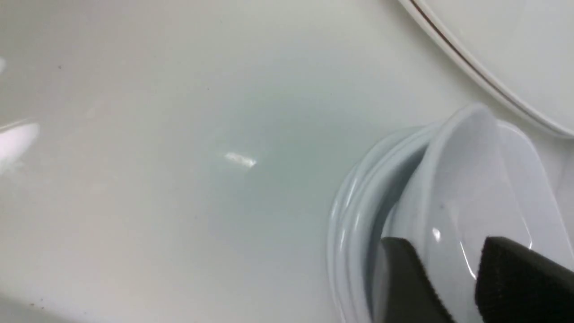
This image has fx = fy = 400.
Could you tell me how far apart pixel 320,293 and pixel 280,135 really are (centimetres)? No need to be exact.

8

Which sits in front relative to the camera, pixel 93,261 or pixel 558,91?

pixel 93,261

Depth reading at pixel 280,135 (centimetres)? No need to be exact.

21

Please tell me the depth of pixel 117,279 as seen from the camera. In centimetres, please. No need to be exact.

17

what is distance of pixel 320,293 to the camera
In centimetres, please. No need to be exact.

21

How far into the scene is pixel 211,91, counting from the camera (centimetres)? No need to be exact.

20

